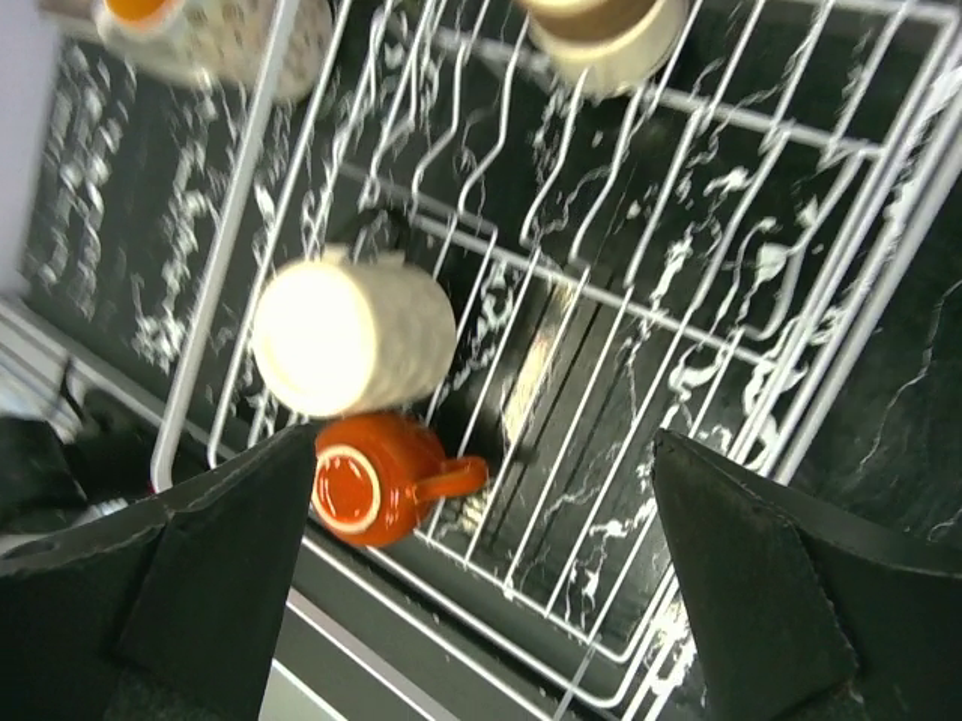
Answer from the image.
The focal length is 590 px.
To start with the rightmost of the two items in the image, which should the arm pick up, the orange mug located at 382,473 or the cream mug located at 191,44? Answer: the orange mug
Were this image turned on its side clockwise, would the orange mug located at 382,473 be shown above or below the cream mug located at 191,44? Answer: below
